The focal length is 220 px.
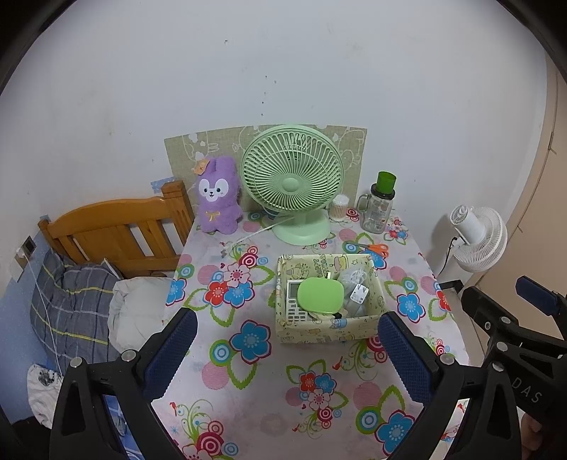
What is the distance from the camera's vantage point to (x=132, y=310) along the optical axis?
497 mm

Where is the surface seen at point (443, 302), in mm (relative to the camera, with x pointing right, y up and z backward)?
(412, -144, -447)

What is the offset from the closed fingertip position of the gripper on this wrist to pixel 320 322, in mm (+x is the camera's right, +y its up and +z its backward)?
(56, -86, -202)

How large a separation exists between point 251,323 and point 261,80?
590mm

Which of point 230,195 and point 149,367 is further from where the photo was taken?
point 230,195

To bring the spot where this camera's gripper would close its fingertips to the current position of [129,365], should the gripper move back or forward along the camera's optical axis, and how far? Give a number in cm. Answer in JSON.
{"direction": "back", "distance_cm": 7.3}

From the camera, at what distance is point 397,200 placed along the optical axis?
72.8 centimetres

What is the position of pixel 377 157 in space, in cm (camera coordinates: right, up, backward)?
(29.2, 28.6, -60.9)

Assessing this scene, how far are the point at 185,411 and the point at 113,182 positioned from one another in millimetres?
743

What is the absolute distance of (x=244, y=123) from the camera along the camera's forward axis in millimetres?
518

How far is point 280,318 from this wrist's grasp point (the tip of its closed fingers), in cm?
22.6

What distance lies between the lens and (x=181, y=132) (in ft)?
1.668

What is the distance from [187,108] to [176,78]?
100 mm

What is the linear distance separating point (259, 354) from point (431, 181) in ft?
2.659

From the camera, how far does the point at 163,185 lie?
58.7cm

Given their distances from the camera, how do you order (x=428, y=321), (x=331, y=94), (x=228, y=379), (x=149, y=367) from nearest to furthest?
(x=149, y=367)
(x=228, y=379)
(x=428, y=321)
(x=331, y=94)

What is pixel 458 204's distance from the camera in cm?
74.2

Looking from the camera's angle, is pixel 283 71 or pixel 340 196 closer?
pixel 283 71

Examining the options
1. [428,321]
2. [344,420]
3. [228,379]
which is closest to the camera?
[344,420]

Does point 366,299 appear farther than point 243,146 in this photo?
No

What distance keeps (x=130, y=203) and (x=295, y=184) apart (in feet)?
1.934

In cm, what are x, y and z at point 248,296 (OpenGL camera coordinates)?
(-8.5, -11.2, -48.6)

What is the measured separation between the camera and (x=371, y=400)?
0.309 metres

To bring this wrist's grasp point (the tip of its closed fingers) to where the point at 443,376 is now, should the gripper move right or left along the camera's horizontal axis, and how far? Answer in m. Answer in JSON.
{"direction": "right", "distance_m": 0.057}

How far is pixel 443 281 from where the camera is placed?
4.057 feet

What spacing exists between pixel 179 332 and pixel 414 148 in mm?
778

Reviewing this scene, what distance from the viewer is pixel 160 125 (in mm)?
480
